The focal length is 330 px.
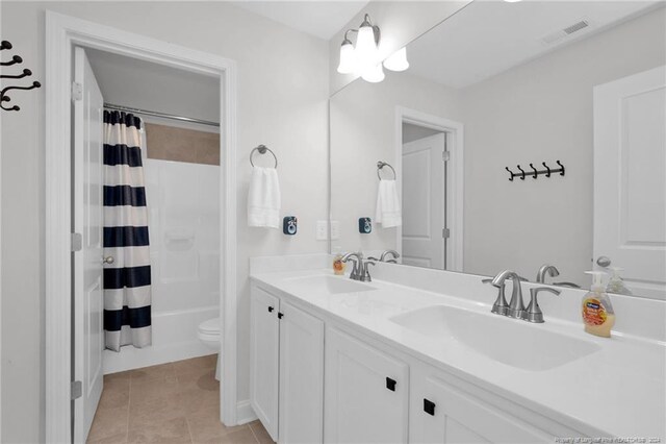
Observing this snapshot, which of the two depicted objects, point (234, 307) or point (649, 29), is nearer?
point (649, 29)

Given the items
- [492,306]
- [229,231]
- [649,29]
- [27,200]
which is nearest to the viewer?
[649,29]

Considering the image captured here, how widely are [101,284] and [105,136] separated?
1.16 m

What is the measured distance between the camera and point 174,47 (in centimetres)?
173

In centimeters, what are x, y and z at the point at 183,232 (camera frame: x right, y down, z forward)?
(-136, 10, 300)

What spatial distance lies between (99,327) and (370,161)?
6.39ft

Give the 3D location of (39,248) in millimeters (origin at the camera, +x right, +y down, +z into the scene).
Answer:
(-1290, 116, 1443)

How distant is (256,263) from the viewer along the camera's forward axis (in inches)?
75.8

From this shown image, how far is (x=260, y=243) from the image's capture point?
1.96 m

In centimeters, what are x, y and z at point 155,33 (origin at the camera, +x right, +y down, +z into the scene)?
(-91, -97, 169)

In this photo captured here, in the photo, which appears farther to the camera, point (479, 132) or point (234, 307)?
point (234, 307)

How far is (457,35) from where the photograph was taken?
4.62 feet

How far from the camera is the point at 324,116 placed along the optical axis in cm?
221

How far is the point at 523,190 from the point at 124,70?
253cm

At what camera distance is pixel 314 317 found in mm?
1235

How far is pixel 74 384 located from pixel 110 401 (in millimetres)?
651

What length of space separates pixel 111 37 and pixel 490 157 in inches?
71.6

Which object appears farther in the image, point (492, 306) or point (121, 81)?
point (121, 81)

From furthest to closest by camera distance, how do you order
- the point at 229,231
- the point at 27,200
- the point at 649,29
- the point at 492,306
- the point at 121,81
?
the point at 121,81
the point at 229,231
the point at 27,200
the point at 492,306
the point at 649,29

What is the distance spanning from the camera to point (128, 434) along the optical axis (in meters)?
1.76

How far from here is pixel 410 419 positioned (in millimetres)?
815

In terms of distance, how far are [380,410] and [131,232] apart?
2446 millimetres

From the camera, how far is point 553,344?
89 cm
